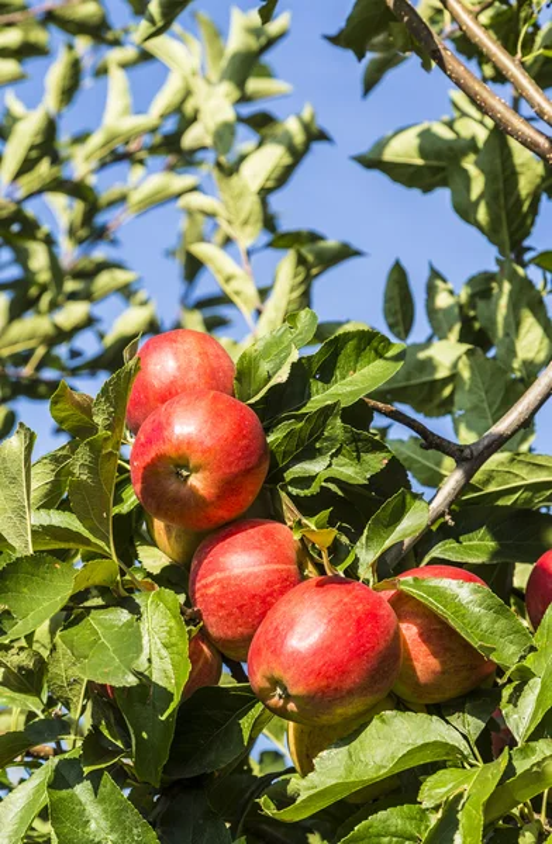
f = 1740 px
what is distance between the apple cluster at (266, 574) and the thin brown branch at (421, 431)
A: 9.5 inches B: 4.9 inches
B
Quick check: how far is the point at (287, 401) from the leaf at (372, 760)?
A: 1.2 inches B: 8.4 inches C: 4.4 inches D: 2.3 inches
B
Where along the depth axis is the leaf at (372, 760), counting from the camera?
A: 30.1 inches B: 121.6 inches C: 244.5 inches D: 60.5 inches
A
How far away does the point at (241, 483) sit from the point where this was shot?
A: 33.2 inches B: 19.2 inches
A
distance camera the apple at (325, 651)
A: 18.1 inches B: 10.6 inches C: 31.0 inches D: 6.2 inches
C
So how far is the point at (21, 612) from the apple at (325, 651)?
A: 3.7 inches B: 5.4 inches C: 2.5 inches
B
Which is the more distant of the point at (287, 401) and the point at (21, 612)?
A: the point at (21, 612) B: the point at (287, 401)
B
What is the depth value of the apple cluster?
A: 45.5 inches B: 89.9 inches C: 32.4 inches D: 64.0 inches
C
